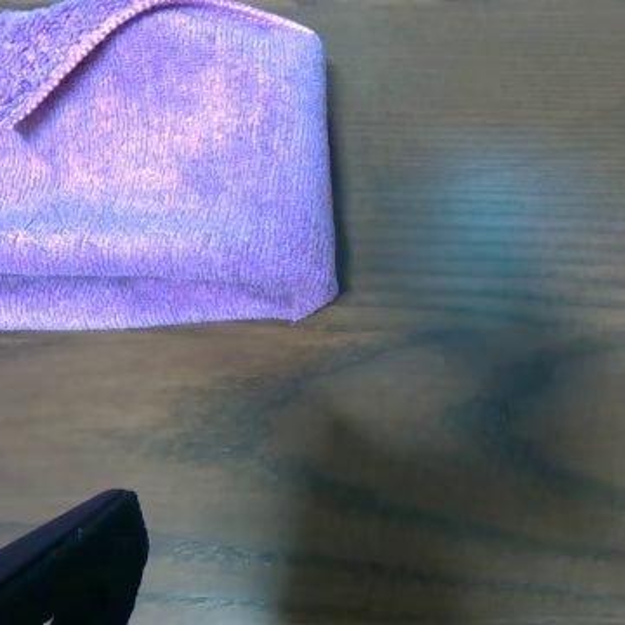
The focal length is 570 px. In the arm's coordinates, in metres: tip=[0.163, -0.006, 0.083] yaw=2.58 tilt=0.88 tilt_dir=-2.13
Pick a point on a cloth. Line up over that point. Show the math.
Cloth: pixel (120, 209)
Spot straight below the gripper: (388, 538)
Gap right in the picture ~ -0.097 m
Gap up in the picture ~ 0.108 m
Picture right, in the arm's axes = (cos(yaw), sin(yaw)) = (cos(2.58), sin(2.58)) = (-0.846, 0.533)
Picture up, in the arm's axes = (-sin(yaw), cos(yaw)) = (-0.533, -0.846)
Move = gap right * picture right + gap up * picture up = -0.097 * (-0.846, 0.533) + 0.108 * (-0.533, -0.846) = (0.024, -0.143) m
New position = tip + move = (0.163, -0.006) + (0.024, -0.143) = (0.187, -0.149) m
Length of the move = sqrt(0.024**2 + (-0.143)**2) = 0.145 m
Lined up to begin with (within 0.02 m)? 0.145 >= 0.02, so no
